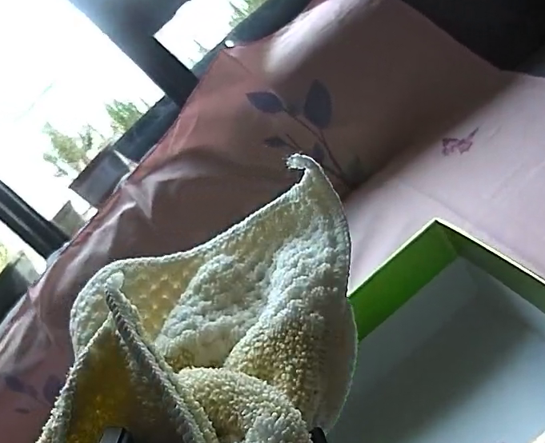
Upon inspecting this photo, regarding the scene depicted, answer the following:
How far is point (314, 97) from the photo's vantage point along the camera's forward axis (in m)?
0.630

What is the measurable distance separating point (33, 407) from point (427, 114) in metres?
0.748

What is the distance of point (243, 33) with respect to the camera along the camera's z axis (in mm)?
1358

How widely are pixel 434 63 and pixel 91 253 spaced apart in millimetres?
561

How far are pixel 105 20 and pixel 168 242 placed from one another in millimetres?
830

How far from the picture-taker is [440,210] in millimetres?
458

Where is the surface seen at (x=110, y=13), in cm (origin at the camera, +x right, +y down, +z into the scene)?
(-40.7, -57.5, 119.4)

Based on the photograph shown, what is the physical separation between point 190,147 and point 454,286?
463 millimetres

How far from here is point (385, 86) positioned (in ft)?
2.040

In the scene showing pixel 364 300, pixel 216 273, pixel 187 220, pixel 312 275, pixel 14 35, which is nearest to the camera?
pixel 312 275

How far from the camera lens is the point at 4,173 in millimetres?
1299

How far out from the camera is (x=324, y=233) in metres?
0.137

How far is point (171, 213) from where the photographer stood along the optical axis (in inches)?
26.69

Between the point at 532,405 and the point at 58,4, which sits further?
the point at 58,4

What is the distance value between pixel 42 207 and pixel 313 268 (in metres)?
1.400

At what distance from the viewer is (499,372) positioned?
0.273m

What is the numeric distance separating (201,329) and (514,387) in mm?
217

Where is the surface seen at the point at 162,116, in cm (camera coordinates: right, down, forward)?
(-30.5, -30.8, 137.5)

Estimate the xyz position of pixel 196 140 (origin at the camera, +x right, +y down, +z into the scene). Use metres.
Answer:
(-0.106, -0.117, 0.695)

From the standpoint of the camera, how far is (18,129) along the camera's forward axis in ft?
4.219

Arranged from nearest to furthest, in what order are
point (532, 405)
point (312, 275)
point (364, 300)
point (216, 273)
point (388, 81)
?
point (312, 275) → point (216, 273) → point (532, 405) → point (364, 300) → point (388, 81)

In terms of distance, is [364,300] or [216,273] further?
[364,300]

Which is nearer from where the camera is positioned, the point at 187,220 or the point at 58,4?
the point at 187,220
